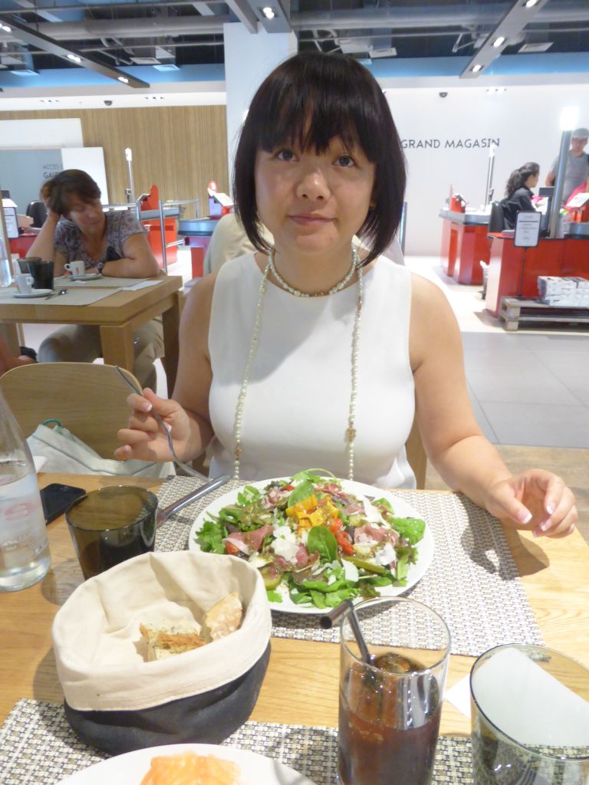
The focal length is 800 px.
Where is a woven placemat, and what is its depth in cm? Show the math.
Position in the image: (445, 587)
Edge pixels: (168, 521), (526, 596)
Apparent size = √((526 − 168)² + (596 − 521)²) = 366 px
Physical size ≈ 36.9 cm
Distance from the camera = focal length × physical size ÷ apparent size = 800 × 36.9 ÷ 366 = 80.7 cm
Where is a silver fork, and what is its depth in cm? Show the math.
Position in the image: (165, 433)
Edge pixels: (117, 365), (199, 479)
Apparent size = √((199 − 117)² + (479 − 365)²) = 140 px
Physical size ≈ 17.8 cm
Distance from the camera = focal length × physical size ÷ apparent size = 800 × 17.8 ÷ 140 = 101.7 cm
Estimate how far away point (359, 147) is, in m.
0.991
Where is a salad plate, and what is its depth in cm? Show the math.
Position in the image: (360, 496)
Edge pixels: (191, 529), (431, 550)
Apparent size = √((431 − 191)² + (550 − 529)²) = 241 px
Physical size ≈ 25.2 cm
Distance from the camera = focal length × physical size ÷ apparent size = 800 × 25.2 ÷ 241 = 83.7 cm
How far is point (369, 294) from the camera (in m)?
1.139
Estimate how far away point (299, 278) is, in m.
1.138
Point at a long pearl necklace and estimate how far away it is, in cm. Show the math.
Position in the image: (255, 348)
Edge pixels: (238, 478), (353, 246)
Apparent size = √((353 − 238)² + (478 − 246)²) = 259 px
Physical size ≈ 36.0 cm
Distance from the camera = focal length × physical size ÷ apparent size = 800 × 36.0 ÷ 259 = 111.2 cm
